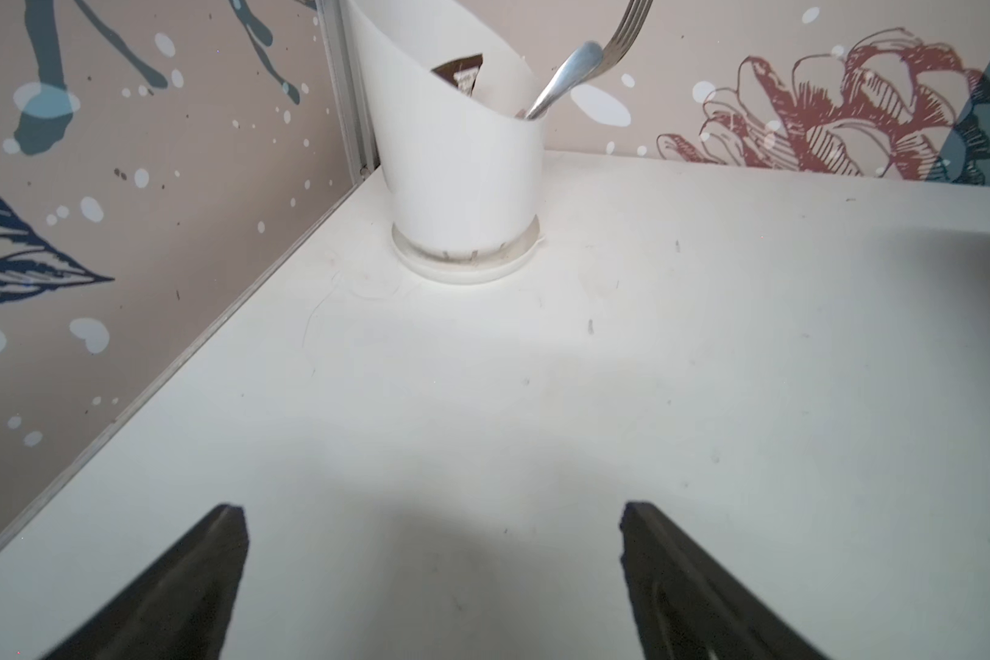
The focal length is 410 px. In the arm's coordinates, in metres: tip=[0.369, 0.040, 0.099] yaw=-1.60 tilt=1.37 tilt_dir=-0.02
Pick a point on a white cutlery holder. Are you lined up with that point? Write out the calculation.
White cutlery holder: at (459, 181)
Spot straight below the gripper: (448, 636)
Error right in the image ≈ 0.015 m
Error up in the image ≈ 0.182 m
Image right, in the arm's axes = (cos(yaw), sin(yaw)) = (cos(-1.60), sin(-1.60)) = (-0.029, -1.000)
Image up, in the arm's axes = (-sin(yaw), cos(yaw)) = (1.000, -0.029)
Move = error right × image right + error up × image up = 0.015 × (-0.029, -1.000) + 0.182 × (1.000, -0.029) = (0.182, -0.020) m
Goal = tip + move = (0.369, 0.040) + (0.182, -0.020) = (0.551, 0.020) m
Length of the move = √(0.182² + (-0.020)²) = 0.183 m
Lined up (within 0.02 m)? 0.183 ≥ 0.02, so no
